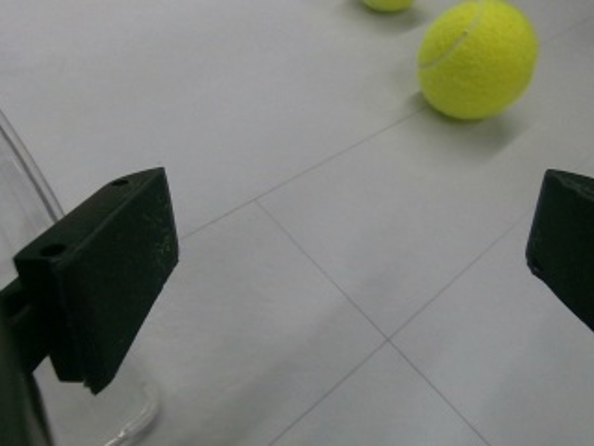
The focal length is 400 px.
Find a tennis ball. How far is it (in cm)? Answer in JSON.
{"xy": [477, 49], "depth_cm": 21.0}
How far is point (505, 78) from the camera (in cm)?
21.4
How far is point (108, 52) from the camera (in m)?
0.266
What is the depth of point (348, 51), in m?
0.293
